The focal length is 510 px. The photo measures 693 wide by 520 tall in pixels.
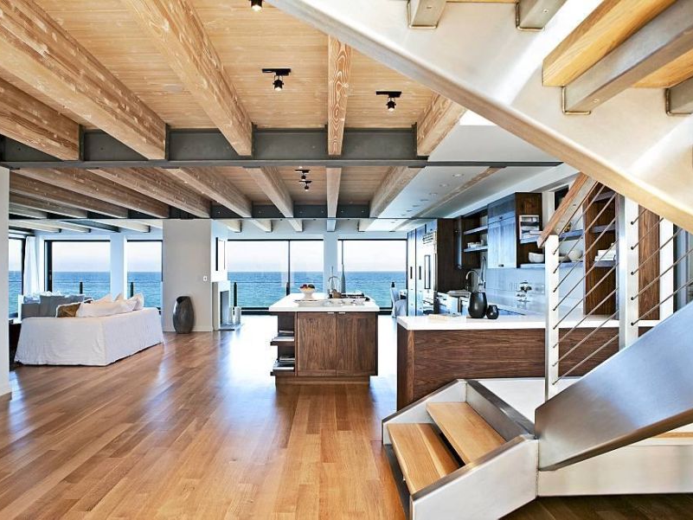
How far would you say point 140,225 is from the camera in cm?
1239

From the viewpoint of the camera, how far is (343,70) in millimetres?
2836

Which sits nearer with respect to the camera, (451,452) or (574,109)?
(574,109)

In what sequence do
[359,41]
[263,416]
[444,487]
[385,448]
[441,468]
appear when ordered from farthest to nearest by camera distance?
[263,416]
[385,448]
[441,468]
[444,487]
[359,41]

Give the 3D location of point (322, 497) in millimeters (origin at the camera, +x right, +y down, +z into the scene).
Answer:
(-136, 1323, 2832)

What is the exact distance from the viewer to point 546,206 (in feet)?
19.8

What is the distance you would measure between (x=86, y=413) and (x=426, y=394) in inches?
118

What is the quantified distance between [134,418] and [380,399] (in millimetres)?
2221

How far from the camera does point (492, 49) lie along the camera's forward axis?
3.46ft

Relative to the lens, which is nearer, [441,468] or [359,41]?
[359,41]

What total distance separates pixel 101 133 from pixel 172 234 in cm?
555

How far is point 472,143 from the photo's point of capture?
167 inches

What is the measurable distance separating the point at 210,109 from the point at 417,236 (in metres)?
8.18

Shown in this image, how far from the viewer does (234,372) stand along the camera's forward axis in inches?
245

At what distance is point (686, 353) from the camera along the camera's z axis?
1413mm

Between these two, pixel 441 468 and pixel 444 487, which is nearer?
pixel 444 487

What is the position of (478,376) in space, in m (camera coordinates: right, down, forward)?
(0.94, 0.83, 3.66)

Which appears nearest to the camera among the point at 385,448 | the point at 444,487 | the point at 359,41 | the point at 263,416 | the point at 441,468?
the point at 359,41

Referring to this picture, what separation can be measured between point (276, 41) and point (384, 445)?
274 centimetres

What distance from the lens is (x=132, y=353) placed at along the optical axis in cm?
742

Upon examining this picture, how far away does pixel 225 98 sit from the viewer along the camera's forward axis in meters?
3.40

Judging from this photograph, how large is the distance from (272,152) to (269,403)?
2.34m

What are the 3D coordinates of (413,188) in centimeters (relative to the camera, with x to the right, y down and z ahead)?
(87, -93, 659)
